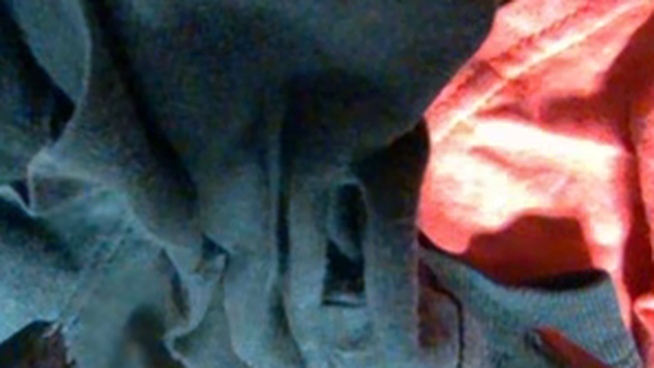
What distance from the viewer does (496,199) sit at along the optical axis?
0.160 meters

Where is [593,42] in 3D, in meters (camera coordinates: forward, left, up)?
(0.147, -0.055, 0.029)

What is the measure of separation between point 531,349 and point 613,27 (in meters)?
0.080

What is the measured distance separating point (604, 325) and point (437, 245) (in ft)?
0.128

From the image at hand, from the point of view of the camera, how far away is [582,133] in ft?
0.500

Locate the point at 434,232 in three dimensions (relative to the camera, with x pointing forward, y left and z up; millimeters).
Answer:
(167, -24, -11)

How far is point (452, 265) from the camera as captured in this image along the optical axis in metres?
0.166

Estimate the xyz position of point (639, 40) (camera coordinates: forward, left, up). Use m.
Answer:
(0.144, -0.063, 0.029)

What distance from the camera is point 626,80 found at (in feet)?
0.484

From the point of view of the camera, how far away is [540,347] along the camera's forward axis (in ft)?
0.301

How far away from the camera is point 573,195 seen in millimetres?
159

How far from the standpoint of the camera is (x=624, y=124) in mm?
150

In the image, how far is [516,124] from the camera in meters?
0.153

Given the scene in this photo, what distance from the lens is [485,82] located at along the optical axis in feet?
0.500
